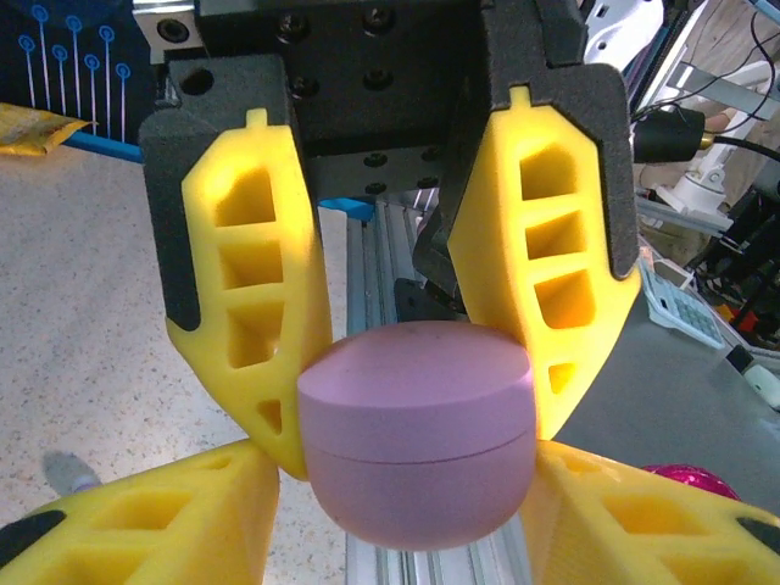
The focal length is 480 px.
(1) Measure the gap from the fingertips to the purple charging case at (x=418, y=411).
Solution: ~3.4 cm
